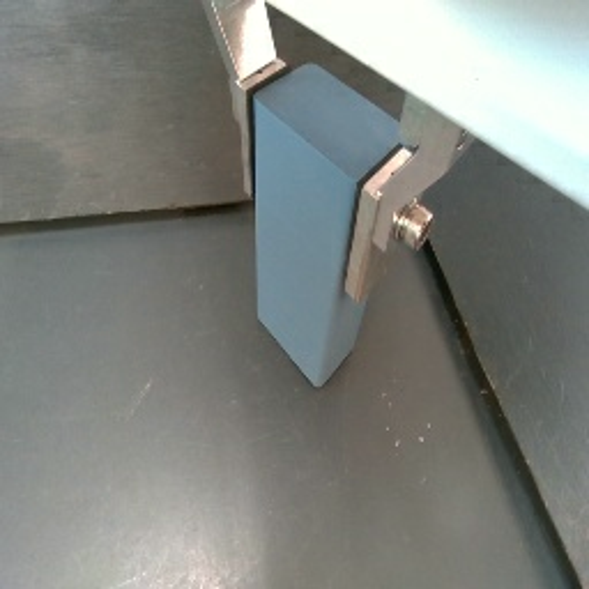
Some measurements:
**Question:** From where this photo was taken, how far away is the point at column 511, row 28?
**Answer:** 0.060 m

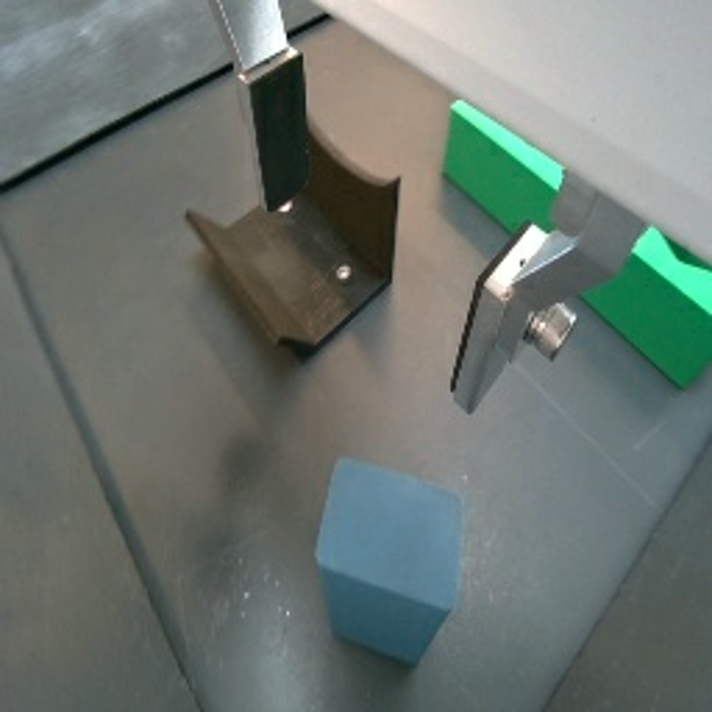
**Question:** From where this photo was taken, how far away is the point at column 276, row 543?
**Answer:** 0.254 m

